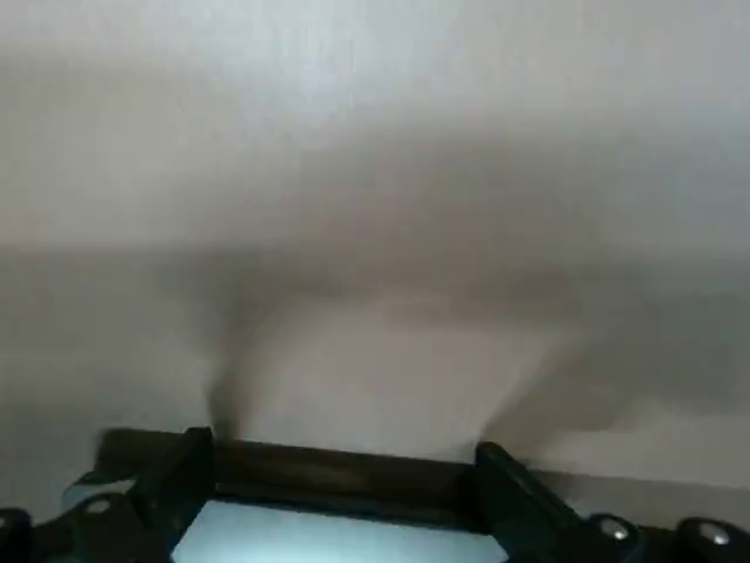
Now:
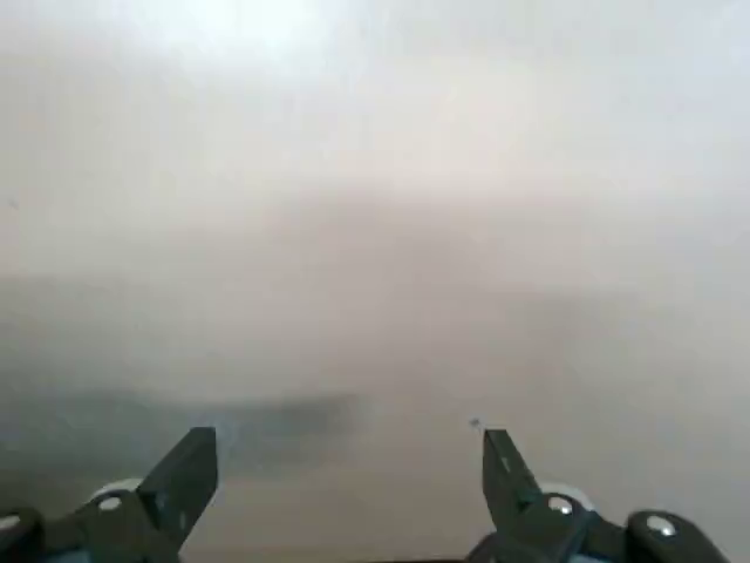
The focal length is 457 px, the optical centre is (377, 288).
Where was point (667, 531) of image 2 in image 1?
on the gripper
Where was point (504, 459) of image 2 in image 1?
on the gripper
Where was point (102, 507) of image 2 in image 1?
on the gripper
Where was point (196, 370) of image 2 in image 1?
out of view
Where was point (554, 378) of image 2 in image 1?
out of view
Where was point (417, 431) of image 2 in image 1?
out of view
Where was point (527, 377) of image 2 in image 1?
out of view
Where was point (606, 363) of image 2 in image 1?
out of view
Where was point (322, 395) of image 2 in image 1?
out of view
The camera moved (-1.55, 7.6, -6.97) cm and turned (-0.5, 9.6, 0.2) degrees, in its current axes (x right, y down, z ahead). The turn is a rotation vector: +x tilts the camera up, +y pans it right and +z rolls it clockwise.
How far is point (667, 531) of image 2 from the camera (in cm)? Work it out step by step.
In image 1: it moves with the camera, so can't triangulate
Estimated depth: about 8.6 cm
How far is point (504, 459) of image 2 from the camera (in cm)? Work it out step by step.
In image 1: it moves with the camera, so can't triangulate
Estimated depth: about 11.8 cm
